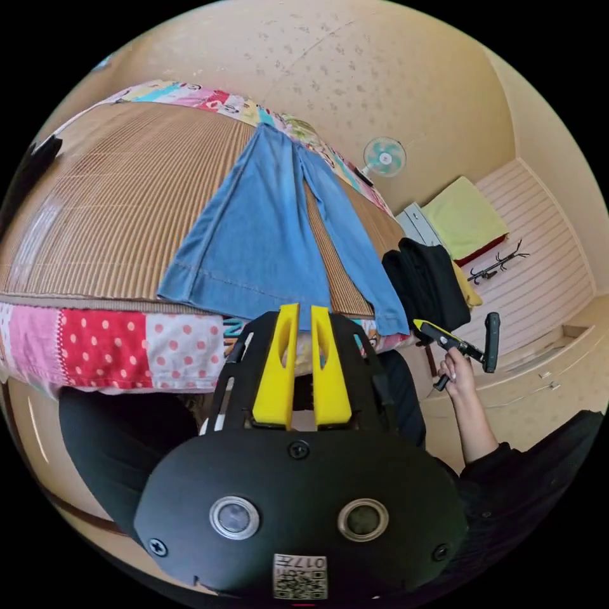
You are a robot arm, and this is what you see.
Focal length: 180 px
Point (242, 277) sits 22 cm from the camera.
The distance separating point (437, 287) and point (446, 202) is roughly 202 cm.
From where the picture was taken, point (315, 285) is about 30 cm away.
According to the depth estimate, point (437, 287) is 46 cm from the camera.
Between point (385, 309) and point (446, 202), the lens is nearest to point (385, 309).
